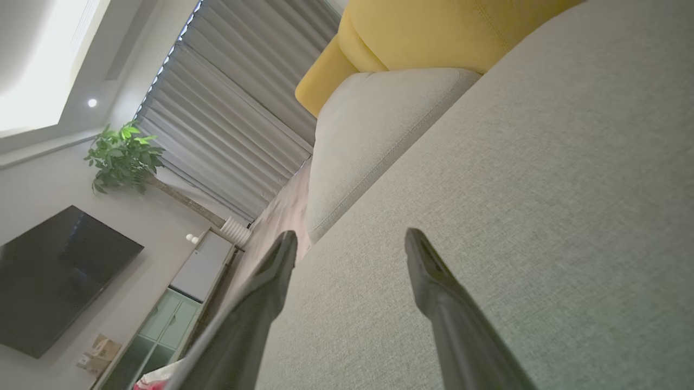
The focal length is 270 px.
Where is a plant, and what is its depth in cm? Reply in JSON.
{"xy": [125, 157], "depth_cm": 274.1}
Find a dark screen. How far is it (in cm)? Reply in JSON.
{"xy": [55, 276], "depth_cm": 187.9}
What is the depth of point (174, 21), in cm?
293.2
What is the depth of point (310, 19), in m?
3.035
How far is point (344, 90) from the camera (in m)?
1.854
